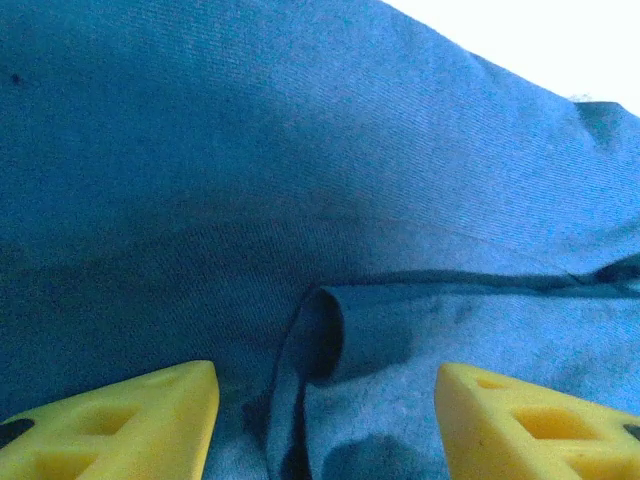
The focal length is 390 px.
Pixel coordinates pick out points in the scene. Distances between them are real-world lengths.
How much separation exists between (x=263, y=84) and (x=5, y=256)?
0.198 feet

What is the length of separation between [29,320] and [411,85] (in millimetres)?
98

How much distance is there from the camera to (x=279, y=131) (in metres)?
0.08

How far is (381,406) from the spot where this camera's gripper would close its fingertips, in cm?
2.1

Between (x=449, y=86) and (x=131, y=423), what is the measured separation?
10.1 centimetres

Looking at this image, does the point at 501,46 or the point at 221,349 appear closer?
the point at 221,349

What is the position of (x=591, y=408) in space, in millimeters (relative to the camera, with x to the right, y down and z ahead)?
(47, 29, 67)

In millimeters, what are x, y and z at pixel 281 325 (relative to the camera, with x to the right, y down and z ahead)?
(-9, 21, 94)

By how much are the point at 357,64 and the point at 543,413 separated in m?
0.08

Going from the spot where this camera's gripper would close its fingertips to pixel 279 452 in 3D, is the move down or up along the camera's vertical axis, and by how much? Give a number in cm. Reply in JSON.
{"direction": "down", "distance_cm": 1.9}

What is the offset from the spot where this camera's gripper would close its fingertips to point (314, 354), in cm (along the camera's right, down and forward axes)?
(-0.3, -0.6, 0.3)

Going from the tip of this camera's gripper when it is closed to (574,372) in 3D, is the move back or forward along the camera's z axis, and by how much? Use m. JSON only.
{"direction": "forward", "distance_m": 0.025}

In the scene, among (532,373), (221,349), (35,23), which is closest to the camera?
(35,23)

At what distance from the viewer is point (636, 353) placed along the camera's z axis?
0.12 meters

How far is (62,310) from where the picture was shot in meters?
0.08

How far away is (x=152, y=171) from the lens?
0.258 ft

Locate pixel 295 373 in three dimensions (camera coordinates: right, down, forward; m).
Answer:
(-0.006, 0.033, 0.096)

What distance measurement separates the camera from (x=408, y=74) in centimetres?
9.3

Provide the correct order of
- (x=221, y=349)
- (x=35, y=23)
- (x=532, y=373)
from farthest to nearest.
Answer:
(x=532, y=373) > (x=221, y=349) > (x=35, y=23)

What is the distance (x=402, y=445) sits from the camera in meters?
0.11

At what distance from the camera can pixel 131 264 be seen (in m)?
0.08

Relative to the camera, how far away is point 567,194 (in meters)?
0.12

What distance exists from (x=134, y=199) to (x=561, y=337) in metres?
0.12

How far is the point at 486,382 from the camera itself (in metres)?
0.08

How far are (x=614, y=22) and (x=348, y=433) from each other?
18.7 cm

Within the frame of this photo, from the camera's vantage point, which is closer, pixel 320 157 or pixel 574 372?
pixel 320 157

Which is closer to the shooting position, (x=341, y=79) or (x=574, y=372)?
(x=341, y=79)
